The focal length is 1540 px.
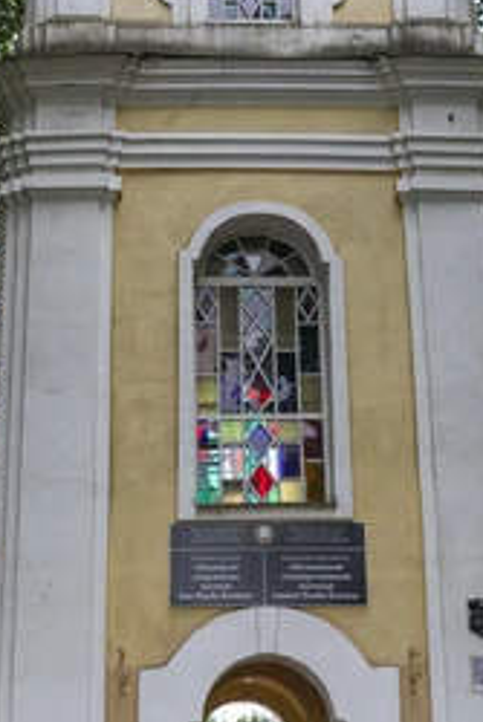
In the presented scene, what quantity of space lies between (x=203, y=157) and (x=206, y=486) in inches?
108

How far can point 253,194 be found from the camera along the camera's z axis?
12824mm

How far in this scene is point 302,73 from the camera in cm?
1291

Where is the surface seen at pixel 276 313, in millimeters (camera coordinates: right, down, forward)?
(290, -403, 12919)

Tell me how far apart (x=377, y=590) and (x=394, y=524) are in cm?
53

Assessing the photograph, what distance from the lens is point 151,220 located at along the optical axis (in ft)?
41.6

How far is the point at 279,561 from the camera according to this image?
1191cm

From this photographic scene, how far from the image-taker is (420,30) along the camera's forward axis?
13.2 m

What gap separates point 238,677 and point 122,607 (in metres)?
2.76

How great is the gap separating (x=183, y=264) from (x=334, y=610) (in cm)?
298

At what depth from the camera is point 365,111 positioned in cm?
1307

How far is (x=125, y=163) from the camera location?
12739 mm

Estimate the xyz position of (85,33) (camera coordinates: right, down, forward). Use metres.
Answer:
(-1.35, -2.83, 13.09)

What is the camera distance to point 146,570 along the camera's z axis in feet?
38.9

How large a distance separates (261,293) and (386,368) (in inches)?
50.3

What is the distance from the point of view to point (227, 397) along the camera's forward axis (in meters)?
12.6

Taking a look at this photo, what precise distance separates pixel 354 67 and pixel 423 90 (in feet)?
2.04

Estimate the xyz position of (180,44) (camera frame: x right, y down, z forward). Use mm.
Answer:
(-525, -2728, 13100)
